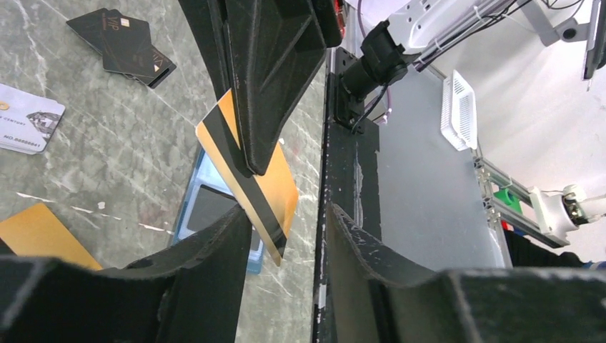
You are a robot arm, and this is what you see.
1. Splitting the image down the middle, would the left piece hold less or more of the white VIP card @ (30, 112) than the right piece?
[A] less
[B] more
[B] more
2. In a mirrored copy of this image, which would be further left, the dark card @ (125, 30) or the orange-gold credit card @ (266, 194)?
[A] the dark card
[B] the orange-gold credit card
[B] the orange-gold credit card
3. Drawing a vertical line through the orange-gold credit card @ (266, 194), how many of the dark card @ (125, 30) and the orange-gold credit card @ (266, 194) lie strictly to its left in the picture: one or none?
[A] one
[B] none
[A] one
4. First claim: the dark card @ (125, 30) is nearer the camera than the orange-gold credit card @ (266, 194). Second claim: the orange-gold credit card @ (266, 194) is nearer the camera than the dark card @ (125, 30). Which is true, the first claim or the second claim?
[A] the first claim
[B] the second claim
[B] the second claim
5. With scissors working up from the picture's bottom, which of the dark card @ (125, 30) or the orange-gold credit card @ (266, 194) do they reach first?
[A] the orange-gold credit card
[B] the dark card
[A] the orange-gold credit card
